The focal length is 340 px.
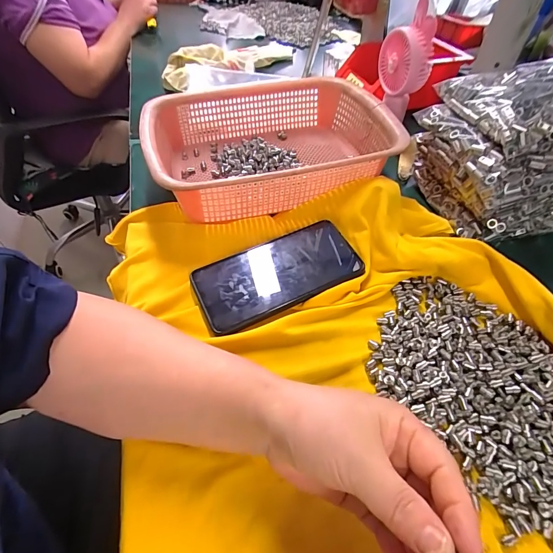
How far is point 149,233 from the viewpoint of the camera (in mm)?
389

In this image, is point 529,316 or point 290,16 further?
point 290,16

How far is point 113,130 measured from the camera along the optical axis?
97.0cm

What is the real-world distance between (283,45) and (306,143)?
20.31 inches

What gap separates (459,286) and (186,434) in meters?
0.29

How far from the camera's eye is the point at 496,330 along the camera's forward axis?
0.31 meters

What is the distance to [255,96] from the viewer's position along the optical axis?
1.575 ft

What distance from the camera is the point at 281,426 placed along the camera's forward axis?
0.19 meters

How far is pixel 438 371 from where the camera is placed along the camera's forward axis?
0.928 ft

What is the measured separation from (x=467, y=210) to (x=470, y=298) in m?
0.11

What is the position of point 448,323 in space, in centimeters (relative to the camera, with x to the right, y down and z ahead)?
(15.8, 4.3, 31.6)

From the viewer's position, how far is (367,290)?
0.34 m

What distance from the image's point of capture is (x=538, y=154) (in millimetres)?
317

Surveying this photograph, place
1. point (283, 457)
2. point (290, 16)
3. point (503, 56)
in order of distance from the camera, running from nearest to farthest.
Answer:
point (283, 457) < point (503, 56) < point (290, 16)

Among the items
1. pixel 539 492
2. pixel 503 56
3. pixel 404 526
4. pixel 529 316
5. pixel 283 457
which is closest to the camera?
pixel 404 526

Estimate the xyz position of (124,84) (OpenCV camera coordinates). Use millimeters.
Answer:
(-398, -502, 899)

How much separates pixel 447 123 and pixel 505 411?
0.29 metres

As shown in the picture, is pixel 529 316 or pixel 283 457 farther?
pixel 529 316

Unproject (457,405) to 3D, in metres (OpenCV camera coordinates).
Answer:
(0.141, 0.100, 0.268)

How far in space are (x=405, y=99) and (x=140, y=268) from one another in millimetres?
418

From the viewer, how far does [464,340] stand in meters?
0.30

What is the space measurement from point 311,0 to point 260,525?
1448 millimetres
